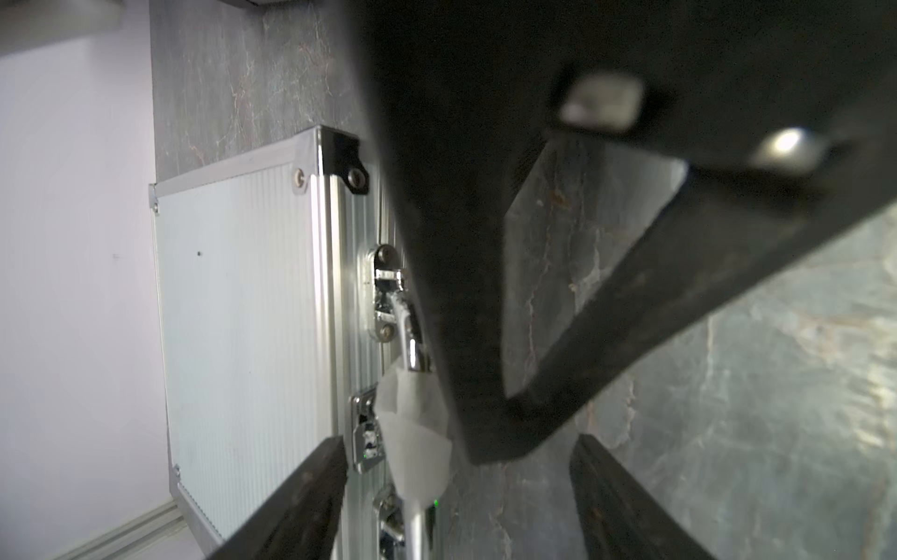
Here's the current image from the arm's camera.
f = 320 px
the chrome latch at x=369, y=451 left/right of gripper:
left
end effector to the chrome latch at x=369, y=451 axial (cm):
1.6
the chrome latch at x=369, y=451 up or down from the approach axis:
down
